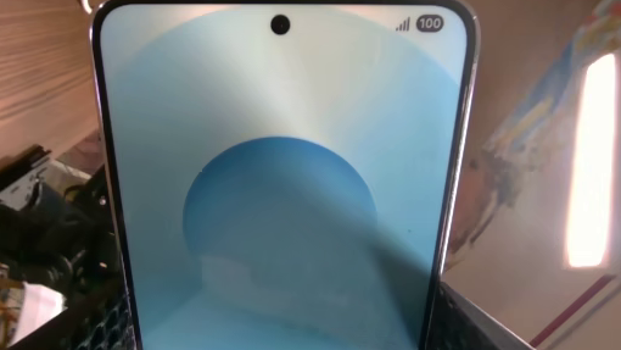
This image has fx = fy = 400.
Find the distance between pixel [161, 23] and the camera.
2.8 in, roughly.

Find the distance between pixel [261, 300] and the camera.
3.6 in, roughly.

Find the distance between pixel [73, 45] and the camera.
20.1 in, roughly.

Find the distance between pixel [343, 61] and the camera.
2.9 in, roughly.

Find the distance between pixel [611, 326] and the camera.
89.1 in, roughly.

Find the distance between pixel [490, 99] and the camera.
35.8 in, roughly.

